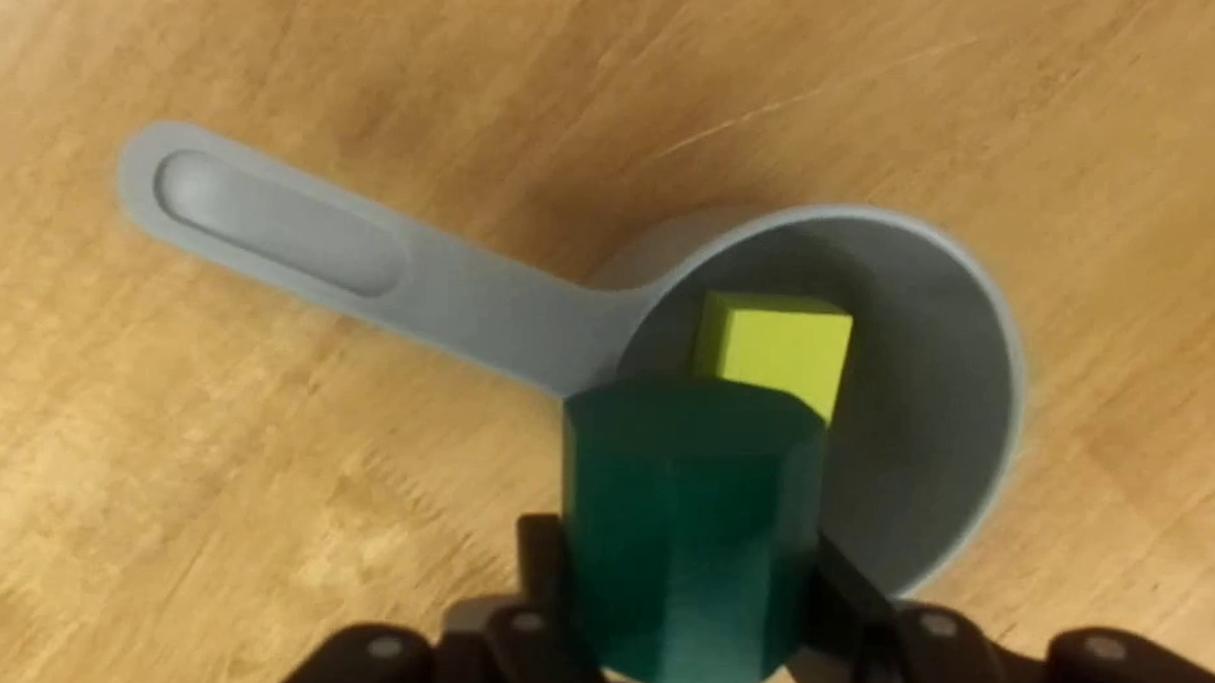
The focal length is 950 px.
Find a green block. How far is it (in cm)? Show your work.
Position in the image: (694, 535)
Edges: (565, 532), (818, 532)
Apparent span = 818 − 565 = 253 px
Actual span ≈ 3.7 cm
Distance = focal length × actual span / apparent span = 950 × 3.7 / 253 = 13.9 cm
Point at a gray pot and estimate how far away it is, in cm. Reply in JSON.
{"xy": [1003, 372], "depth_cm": 17.9}
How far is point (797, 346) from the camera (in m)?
0.193
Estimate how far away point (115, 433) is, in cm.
21.8
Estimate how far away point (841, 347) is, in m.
0.192
